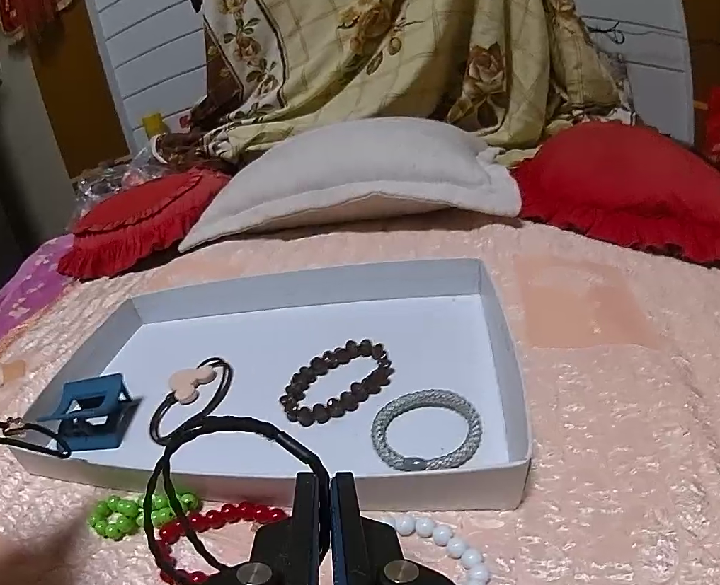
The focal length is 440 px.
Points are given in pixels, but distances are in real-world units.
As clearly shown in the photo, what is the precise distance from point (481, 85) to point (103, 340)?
2.996 feet

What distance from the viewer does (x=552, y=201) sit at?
48.5cm

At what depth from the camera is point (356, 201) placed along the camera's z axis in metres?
0.49

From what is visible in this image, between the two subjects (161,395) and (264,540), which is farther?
(161,395)

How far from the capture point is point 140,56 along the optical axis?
1152mm

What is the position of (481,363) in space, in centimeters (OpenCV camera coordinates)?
(8.0, 4.4, 27.6)

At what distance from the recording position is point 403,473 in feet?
0.56

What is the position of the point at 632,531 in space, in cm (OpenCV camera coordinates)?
(13.0, 10.0, 15.0)

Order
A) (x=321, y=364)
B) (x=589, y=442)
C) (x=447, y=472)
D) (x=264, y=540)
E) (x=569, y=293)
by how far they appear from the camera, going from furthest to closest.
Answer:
1. (x=569, y=293)
2. (x=321, y=364)
3. (x=589, y=442)
4. (x=447, y=472)
5. (x=264, y=540)

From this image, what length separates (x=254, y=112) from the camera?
1.05 meters

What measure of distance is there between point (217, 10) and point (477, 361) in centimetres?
110.2

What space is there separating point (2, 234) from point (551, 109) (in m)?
1.81

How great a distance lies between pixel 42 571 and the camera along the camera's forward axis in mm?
161

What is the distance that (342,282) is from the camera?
0.37 metres

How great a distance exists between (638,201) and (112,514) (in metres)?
0.55

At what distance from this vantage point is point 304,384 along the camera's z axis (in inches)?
10.86

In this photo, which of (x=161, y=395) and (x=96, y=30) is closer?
(x=161, y=395)

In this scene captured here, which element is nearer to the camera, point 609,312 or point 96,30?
point 609,312

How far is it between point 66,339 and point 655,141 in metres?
0.78

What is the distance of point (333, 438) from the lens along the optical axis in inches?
9.28

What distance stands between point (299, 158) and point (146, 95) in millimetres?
1032

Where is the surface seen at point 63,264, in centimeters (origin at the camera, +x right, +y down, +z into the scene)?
(-56.1, -8.0, 70.1)

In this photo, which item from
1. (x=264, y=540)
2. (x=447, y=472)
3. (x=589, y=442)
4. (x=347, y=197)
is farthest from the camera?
(x=347, y=197)
